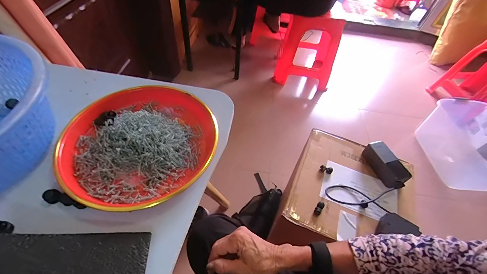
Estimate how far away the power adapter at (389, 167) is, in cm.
64.8
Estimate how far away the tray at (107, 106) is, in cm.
34.2
